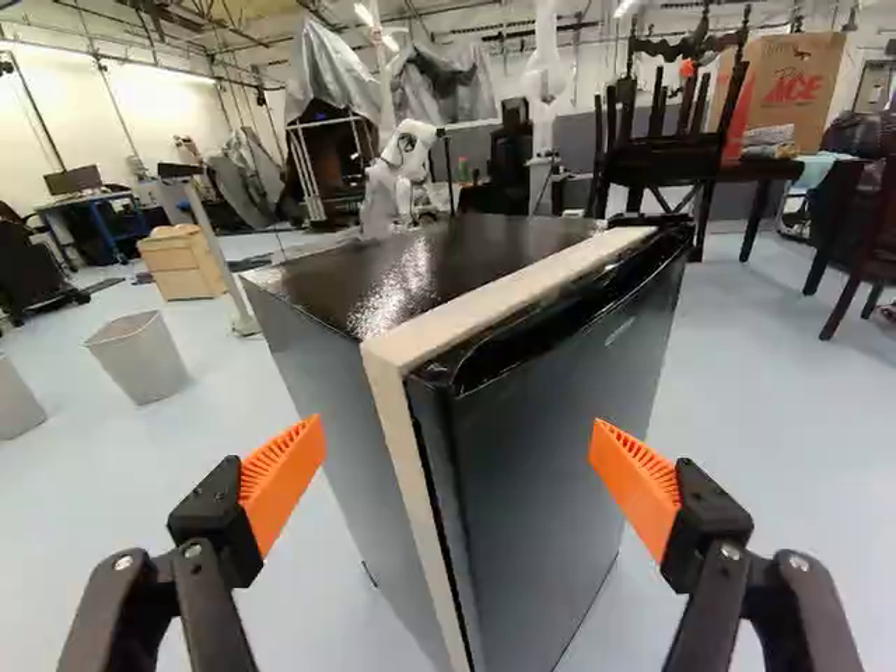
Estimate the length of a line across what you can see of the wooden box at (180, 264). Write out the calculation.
Actual size ≈ 64.4 cm
Endpoints: (165, 227), (194, 297)
Size in pixels = √((194 - 165)² + (297 - 227)²) = 76 px
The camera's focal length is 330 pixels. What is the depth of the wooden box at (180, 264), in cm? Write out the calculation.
Depth = focal length × actual size / size in pixels = 330 × 64.4 / 76 = 279.6 cm
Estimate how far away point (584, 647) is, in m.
0.716
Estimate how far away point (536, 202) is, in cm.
197.1
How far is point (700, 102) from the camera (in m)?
1.845
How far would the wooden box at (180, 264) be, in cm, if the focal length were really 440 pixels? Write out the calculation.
Depth = focal length × actual size / size in pixels = 440 × 64.4 / 76 = 372.8 cm
